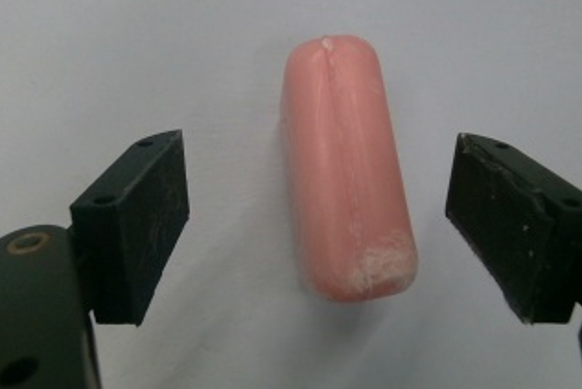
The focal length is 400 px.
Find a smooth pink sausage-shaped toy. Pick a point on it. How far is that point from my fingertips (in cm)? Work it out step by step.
Where the fingertips would meet: pixel (310, 150), depth ≈ 10.8 cm
Smooth pink sausage-shaped toy: pixel (347, 168), depth ≈ 11.0 cm
Ahead = object depth - fingertip depth = 11.0 - 10.8 = 0.2 cm
Right of the fingertips ≈ 1.0 cm
Down from the fingertips ≈ 0.5 cm
Straight-line distance = √(ahead² + right² + down²) = √(0.2² + 1.0² + 0.5²) = 1.1 cm
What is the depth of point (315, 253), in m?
0.108
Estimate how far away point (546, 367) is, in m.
0.150
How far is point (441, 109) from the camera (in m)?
0.175
